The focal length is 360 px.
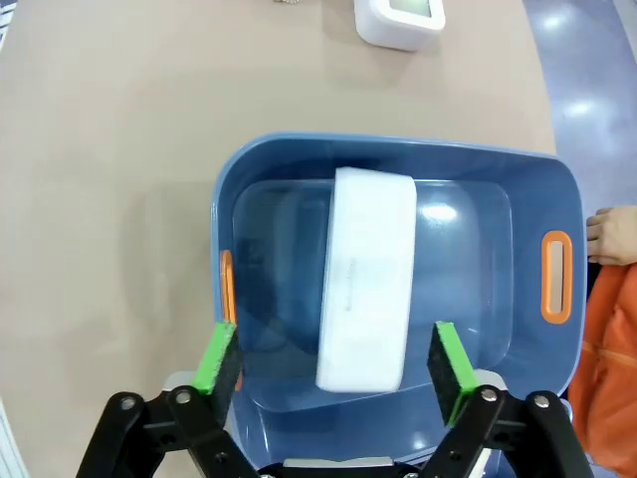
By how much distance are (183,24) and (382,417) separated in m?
0.358

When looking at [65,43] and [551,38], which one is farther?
[551,38]

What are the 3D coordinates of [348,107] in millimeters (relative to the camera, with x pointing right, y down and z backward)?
(25, -116, -288)

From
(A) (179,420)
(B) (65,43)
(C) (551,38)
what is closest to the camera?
(A) (179,420)

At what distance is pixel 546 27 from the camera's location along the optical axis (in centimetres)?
153.9

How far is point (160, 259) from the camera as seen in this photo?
0.823 ft

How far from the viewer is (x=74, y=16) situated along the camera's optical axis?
0.224 m

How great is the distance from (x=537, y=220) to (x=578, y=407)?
0.367 metres

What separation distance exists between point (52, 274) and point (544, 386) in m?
0.416

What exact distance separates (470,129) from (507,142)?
0.165 ft

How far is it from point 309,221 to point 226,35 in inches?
6.82

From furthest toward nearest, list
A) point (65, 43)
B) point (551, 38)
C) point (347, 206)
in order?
1. point (551, 38)
2. point (65, 43)
3. point (347, 206)

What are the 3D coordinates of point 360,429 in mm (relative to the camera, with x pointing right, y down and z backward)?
(30, 132, -237)

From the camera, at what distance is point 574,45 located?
160.1cm

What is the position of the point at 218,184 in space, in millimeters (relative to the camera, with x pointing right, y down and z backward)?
(-48, -29, -167)

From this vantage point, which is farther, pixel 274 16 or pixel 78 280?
pixel 274 16

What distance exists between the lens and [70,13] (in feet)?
0.729

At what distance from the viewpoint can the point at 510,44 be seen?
339 mm

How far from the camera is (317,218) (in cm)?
27.2

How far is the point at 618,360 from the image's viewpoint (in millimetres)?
368

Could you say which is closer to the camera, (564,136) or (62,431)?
(62,431)

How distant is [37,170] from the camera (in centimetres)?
22.3

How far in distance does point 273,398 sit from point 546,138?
1.294ft
